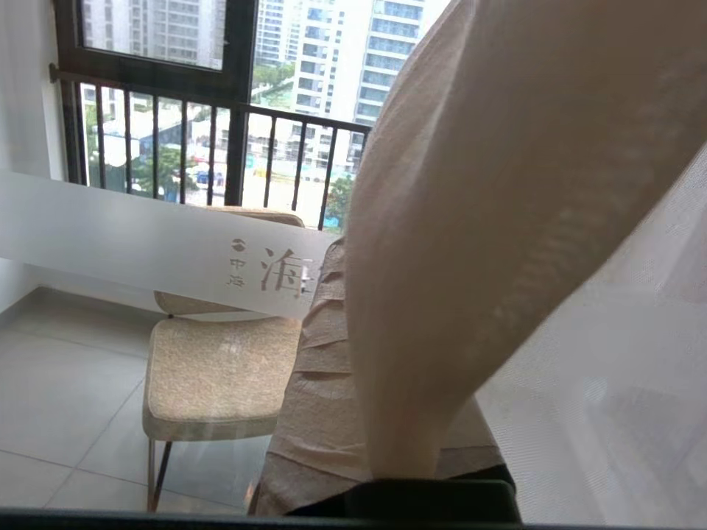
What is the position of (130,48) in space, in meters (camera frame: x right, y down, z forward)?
(-0.922, -0.895, 1.921)

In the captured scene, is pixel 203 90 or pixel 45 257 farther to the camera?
pixel 203 90

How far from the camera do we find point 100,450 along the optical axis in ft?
5.193

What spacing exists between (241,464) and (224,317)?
520 millimetres

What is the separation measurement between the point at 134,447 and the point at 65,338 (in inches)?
28.45

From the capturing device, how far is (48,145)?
191.9 centimetres

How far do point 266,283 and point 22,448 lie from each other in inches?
66.39

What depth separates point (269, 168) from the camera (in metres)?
2.023

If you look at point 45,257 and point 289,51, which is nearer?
point 45,257

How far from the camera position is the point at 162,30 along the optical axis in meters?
1.884

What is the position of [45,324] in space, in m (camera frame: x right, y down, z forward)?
(-1.408, 0.272, 2.090)

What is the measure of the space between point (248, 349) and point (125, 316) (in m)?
0.973

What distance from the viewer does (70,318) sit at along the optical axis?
7.068 feet

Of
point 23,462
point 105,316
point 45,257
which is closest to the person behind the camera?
point 45,257

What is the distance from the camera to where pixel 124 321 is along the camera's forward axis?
2.204 m

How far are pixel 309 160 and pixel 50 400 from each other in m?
1.374

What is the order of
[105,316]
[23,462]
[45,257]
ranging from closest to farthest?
[45,257], [23,462], [105,316]

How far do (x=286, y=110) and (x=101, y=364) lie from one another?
1.315 m

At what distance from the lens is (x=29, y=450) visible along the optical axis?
1.528 m

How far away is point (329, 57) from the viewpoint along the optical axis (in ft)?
6.152

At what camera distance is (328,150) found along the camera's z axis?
1.970 metres

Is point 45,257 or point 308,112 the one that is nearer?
point 45,257

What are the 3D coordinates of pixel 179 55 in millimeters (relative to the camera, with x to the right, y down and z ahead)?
(-714, -856, 1916)
